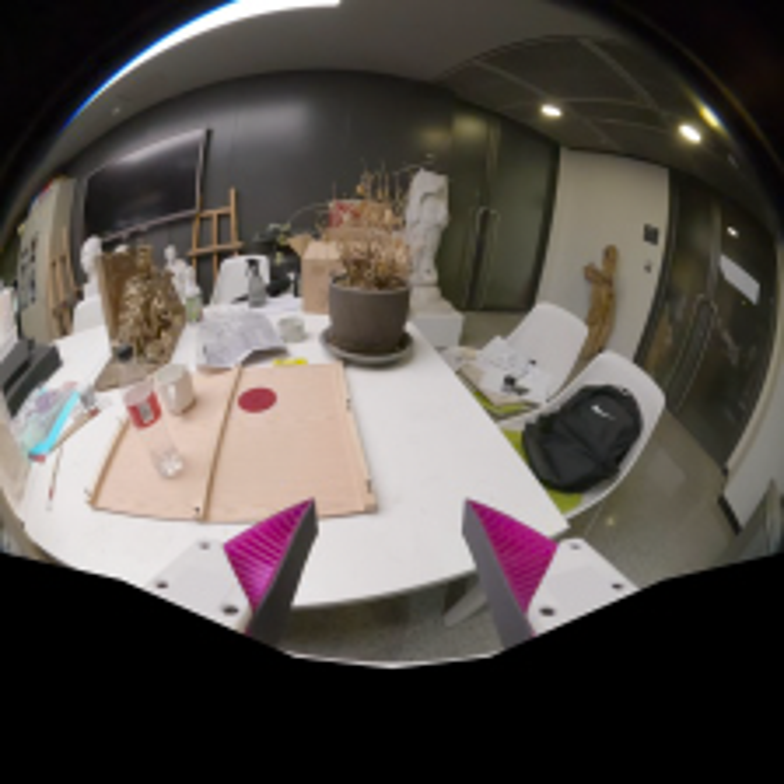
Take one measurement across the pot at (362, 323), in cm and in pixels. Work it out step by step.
True size ~ 19.4 cm
Opposite edges: (330, 315), (403, 323)
Size in pixels = sqrt((403 - 330)**2 + (323 - 315)**2) = 73 px
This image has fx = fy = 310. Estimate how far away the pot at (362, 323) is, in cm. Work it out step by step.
Distance from the camera = focal length * true size / size in pixels = 310 * 19.4 / 73 = 82.4 cm
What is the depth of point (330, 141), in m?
1.920
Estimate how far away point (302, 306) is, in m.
1.099
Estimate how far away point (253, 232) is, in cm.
216.2
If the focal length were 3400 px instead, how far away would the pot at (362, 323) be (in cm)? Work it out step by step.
Distance from the camera = focal length * true size / size in pixels = 3400 * 19.4 / 73 = 903.6 cm
